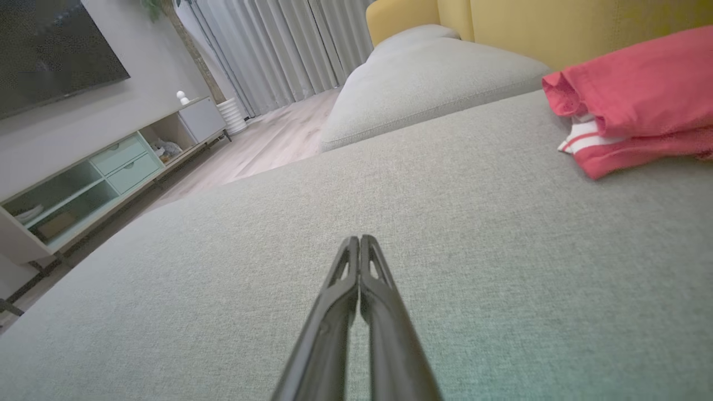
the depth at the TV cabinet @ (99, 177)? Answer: Approximately 1.738 meters
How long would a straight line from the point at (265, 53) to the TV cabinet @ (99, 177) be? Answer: Approximately 2.523 meters
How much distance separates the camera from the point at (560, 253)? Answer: Approximately 0.156 meters
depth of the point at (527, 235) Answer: Approximately 0.172 meters
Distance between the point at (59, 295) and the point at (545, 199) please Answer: Approximately 0.595 meters
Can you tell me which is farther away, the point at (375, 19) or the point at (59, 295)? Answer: The point at (375, 19)
